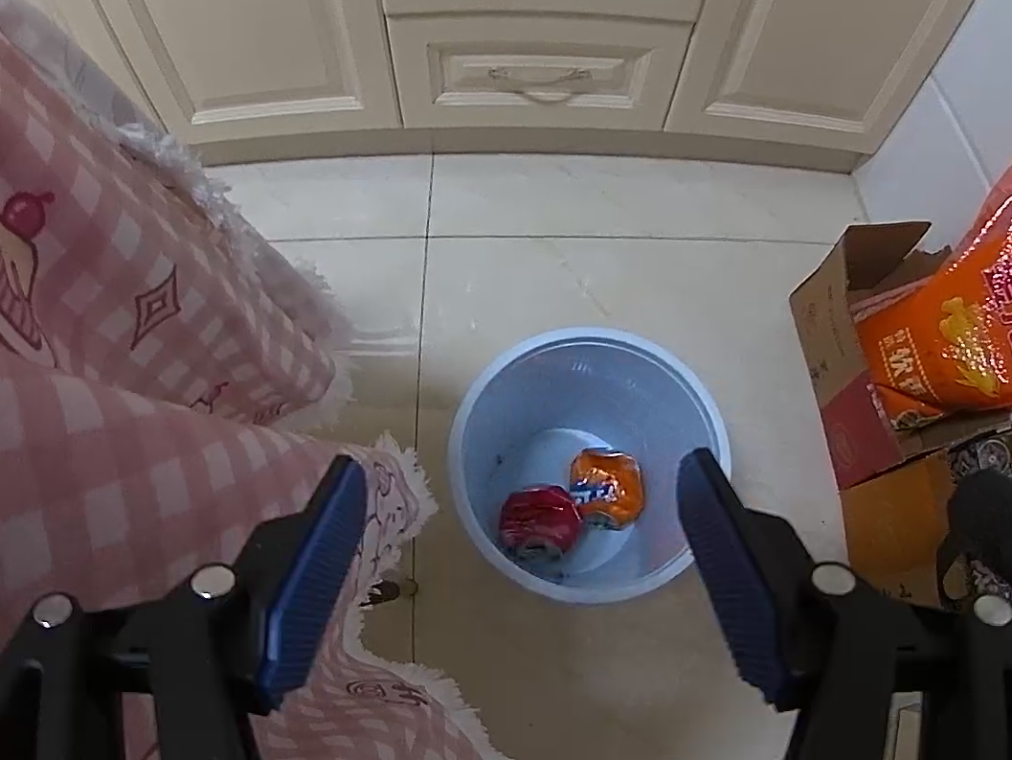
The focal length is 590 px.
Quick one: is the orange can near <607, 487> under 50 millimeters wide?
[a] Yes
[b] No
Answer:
[b] No
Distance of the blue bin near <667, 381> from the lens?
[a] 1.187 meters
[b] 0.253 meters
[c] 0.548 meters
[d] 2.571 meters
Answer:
[c] 0.548 meters
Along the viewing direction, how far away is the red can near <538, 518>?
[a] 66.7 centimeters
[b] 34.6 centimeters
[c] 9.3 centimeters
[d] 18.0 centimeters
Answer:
[a] 66.7 centimeters
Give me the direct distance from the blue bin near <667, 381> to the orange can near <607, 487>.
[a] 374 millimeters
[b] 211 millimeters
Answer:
[b] 211 millimeters
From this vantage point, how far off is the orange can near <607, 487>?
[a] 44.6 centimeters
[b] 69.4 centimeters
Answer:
[b] 69.4 centimeters
